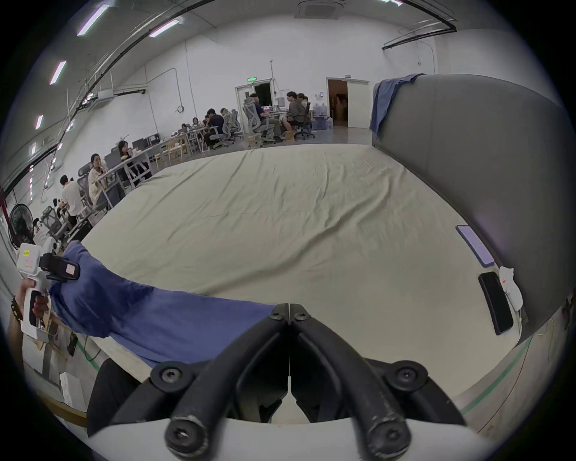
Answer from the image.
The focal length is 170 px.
Q1. Distance, the point at (215,151) to the point at (433,238), in centimetres?
A1. 503.7 cm.

Q2. Looking at this photo, is the point at (169,266) or the point at (376,157) farther from where the picture was taken?
A2. The point at (376,157).

Q3. Please report the distance between the lens and the point at (368,134). Give it in centimetres.
A3. 475.0 cm.

Q4. What is the depth value of the point at (293,125), in centimetres?
A4. 378.5 cm.

